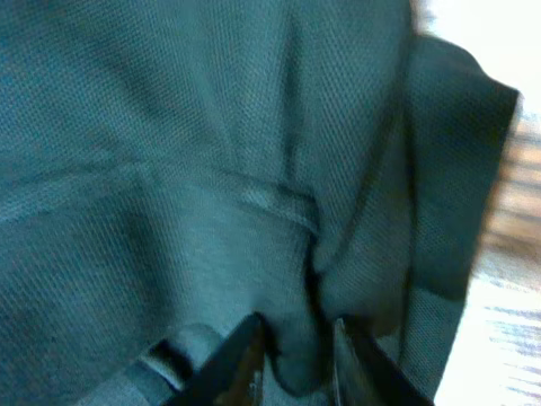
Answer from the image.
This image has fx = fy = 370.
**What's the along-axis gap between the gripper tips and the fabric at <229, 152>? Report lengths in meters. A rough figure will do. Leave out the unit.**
0.03

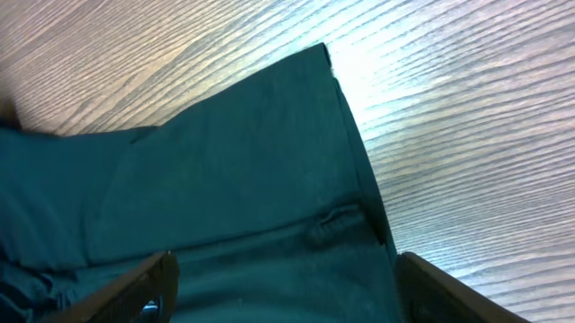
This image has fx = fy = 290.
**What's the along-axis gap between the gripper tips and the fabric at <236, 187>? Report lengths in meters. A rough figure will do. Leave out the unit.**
0.19

